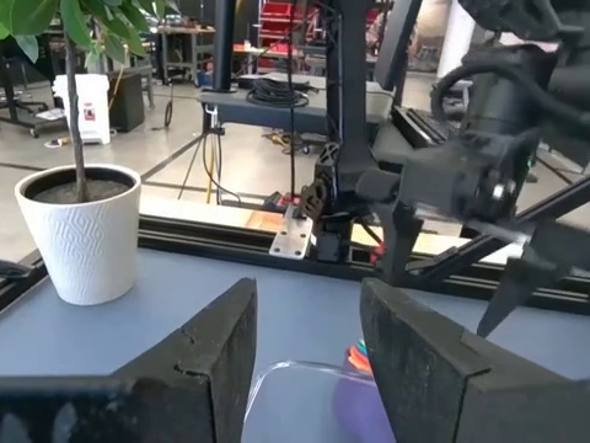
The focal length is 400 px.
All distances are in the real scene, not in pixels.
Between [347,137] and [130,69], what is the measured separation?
15.084 ft

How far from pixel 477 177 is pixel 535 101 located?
7.5 cm

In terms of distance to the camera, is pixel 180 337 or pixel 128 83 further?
pixel 128 83

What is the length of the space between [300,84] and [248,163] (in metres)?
2.57

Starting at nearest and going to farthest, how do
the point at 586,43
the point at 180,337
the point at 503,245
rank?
the point at 180,337 < the point at 586,43 < the point at 503,245

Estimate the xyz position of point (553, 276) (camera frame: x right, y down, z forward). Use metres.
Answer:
(0.168, 0.036, 0.266)

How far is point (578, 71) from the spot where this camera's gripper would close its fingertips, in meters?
0.24

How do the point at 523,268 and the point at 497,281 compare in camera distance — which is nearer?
the point at 523,268

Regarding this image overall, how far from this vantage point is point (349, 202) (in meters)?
0.52

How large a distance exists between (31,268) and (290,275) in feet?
1.09

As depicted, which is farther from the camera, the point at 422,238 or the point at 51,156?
the point at 51,156

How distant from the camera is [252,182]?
3149 mm

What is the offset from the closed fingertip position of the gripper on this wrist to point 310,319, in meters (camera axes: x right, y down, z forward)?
(0.014, 0.097, 0.368)

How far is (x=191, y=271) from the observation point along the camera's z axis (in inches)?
21.40

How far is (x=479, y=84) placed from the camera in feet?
1.00

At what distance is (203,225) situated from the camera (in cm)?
63.0

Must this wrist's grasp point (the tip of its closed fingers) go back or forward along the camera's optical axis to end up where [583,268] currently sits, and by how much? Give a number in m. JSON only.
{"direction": "forward", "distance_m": 0.144}

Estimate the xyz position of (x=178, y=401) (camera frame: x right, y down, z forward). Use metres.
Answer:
(-0.013, 0.021, 0.045)

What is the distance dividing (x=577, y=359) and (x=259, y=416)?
1.192 feet

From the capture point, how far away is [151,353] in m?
0.06

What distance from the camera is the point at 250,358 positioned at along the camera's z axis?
0.09 metres

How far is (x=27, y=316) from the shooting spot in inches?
17.08

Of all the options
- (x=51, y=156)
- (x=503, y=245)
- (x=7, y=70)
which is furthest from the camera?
(x=7, y=70)

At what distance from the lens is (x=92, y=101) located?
141.40 inches

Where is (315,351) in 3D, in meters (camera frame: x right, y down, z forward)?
(0.021, 0.140, 0.430)

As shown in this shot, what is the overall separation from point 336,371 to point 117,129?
4.40m

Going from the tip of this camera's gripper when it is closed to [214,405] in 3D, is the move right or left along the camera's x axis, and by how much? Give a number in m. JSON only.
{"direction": "left", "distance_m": 0.017}
